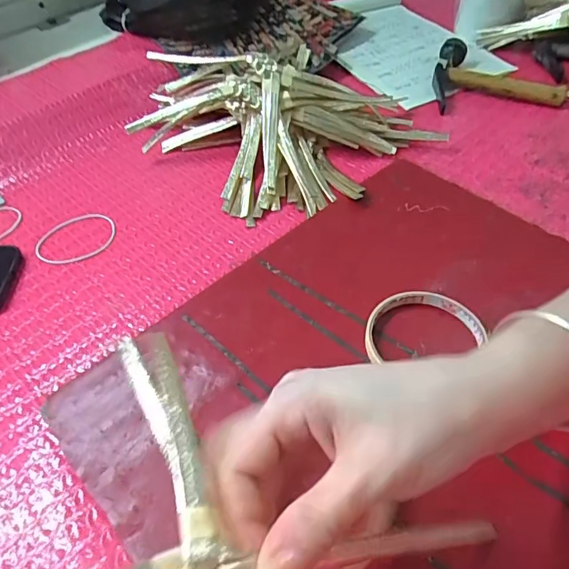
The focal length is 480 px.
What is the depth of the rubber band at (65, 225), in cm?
45.3
